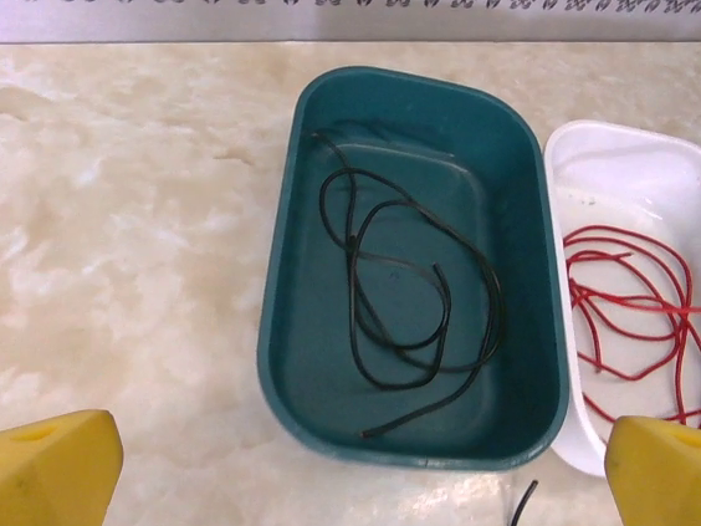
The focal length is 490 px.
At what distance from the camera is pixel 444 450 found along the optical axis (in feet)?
0.945

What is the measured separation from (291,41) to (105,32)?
0.468 ft

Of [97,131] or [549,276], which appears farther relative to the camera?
[97,131]

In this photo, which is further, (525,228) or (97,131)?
(97,131)

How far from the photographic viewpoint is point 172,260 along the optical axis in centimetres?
31.3

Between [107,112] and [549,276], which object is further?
[107,112]

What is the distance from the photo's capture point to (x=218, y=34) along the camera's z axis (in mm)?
390

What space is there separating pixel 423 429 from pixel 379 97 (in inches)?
8.70

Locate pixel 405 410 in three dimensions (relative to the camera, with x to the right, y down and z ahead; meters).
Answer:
(0.034, 0.090, 0.299)

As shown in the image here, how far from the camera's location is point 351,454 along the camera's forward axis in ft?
0.730

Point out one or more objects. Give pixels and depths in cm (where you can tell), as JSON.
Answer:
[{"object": "white bin", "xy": [617, 157], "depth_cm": 37.0}, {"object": "black cable", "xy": [513, 521]}]

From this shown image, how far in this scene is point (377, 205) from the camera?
1.166 feet

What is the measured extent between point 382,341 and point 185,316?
12.2 cm

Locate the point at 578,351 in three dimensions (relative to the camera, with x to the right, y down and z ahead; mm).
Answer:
(159, 62, 337)

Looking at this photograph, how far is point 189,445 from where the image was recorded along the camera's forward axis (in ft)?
0.889

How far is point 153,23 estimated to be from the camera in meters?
0.369

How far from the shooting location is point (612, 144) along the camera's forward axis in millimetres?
359

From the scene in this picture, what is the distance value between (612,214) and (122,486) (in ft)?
1.297
